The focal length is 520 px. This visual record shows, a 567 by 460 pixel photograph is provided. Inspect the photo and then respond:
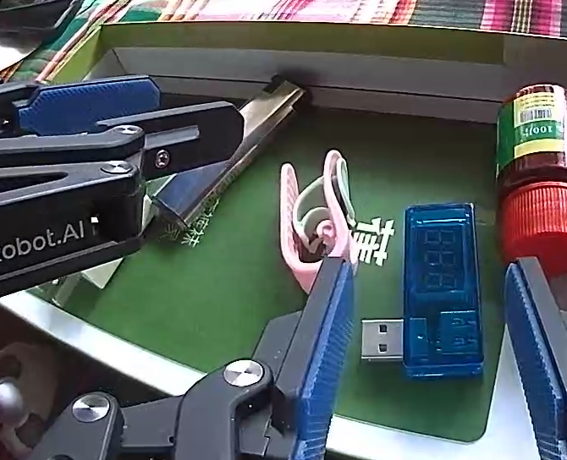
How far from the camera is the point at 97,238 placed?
106 millimetres

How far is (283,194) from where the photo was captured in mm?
174

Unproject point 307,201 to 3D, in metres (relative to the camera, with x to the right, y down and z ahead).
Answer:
(0.008, -0.010, 0.176)

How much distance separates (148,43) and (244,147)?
0.304ft

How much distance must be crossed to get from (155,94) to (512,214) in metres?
0.14

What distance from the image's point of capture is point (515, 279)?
104 mm

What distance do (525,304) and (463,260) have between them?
0.171ft

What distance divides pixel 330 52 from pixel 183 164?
0.09m

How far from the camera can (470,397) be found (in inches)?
5.41

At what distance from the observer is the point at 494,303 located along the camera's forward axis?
0.15 meters

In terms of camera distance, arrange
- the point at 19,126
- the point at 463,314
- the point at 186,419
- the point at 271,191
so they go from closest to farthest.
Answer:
the point at 186,419
the point at 463,314
the point at 19,126
the point at 271,191

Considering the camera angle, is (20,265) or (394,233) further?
(394,233)

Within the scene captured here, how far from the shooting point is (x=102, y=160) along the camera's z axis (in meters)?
0.12

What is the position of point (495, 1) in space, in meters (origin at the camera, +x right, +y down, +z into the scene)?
(0.105, -0.116, 0.230)

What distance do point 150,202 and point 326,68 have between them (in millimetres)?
91

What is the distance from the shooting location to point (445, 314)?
0.14 metres

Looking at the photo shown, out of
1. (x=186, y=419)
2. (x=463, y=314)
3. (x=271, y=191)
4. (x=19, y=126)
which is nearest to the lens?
(x=186, y=419)

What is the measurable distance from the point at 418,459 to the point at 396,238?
0.07 meters

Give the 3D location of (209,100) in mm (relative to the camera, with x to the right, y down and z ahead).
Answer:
(-37, -60, 242)

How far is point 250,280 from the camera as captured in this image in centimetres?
18.1

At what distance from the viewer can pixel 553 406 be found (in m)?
0.07

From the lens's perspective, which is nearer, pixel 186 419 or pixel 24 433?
pixel 186 419
